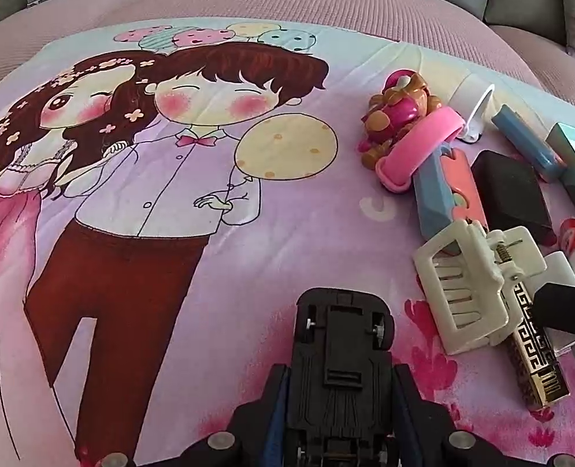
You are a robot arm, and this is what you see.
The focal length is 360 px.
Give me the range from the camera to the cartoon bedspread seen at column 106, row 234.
The depth is 16.1 centimetres.

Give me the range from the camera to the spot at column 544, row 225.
The depth is 15.8 centimetres.

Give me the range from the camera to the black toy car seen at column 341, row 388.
The depth is 10.4 centimetres.

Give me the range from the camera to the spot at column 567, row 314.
The depth is 10.5 centimetres.

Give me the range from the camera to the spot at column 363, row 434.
The depth is 9.3 centimetres.

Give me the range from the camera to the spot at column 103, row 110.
The depth is 22.8 centimetres.

